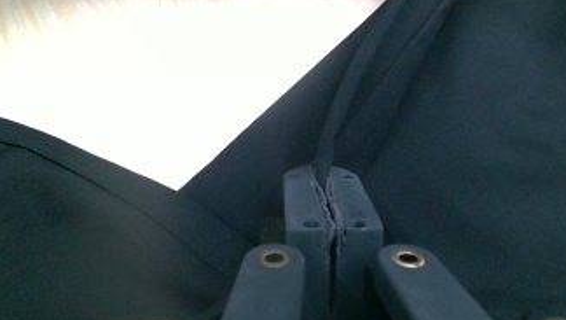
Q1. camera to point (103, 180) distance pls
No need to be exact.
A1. 11 centimetres

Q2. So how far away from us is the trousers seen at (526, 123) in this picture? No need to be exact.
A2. 14 centimetres

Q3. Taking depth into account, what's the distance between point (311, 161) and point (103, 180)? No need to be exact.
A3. 6 centimetres

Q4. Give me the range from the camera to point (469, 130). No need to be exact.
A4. 14 centimetres

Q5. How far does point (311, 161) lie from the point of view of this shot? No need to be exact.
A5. 12 centimetres

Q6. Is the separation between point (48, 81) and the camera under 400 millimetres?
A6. yep

